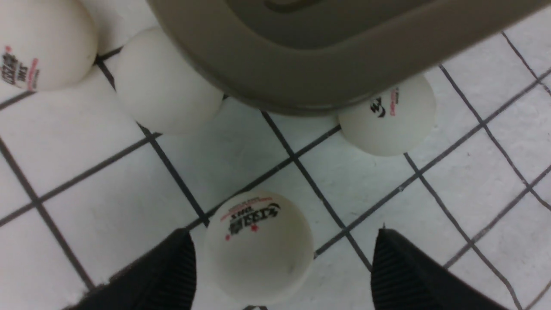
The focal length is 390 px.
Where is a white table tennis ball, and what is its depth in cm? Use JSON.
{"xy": [259, 241], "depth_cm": 12.5}
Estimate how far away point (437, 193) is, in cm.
18.7
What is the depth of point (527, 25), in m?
0.225
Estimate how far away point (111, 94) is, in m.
0.163
